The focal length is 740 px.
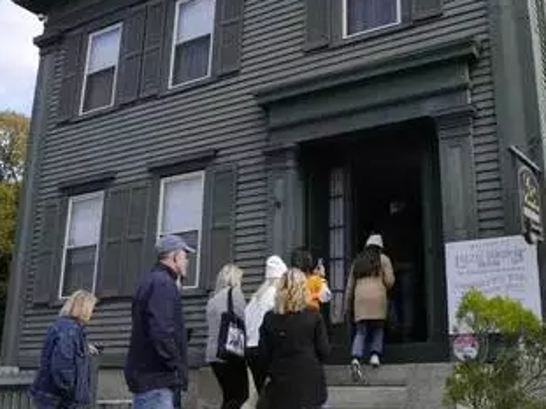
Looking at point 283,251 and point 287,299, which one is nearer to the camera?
point 287,299

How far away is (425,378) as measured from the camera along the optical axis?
21.9ft

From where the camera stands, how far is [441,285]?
8.47 meters

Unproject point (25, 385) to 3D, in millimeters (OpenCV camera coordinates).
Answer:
(-2266, 1653, 7029)

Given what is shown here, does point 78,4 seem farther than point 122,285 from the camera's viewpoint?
Yes

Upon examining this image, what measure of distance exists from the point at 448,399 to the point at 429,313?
296 cm

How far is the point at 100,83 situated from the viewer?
13488 mm

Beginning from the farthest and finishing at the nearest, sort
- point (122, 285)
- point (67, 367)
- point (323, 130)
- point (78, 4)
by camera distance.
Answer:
point (78, 4) → point (122, 285) → point (323, 130) → point (67, 367)

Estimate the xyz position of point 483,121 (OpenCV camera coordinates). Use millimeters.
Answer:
(2445, -957, 8372)

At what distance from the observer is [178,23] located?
12.5 m

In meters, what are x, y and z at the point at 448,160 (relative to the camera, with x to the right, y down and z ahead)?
(2.04, -0.51, 8.43)

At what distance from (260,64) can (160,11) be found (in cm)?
291

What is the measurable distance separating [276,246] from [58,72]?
681cm

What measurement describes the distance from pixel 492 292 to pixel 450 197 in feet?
3.90

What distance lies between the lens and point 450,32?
29.3 feet

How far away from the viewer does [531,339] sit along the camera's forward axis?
5.64 meters

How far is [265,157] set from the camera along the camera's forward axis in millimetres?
10250

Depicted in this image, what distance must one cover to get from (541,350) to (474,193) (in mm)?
2823

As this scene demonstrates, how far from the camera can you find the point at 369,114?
9.28 m

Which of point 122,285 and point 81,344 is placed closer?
point 81,344

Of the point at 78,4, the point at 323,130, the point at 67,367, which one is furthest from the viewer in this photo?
the point at 78,4

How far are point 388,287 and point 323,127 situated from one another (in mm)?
2599

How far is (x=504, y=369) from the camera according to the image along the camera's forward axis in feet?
18.0
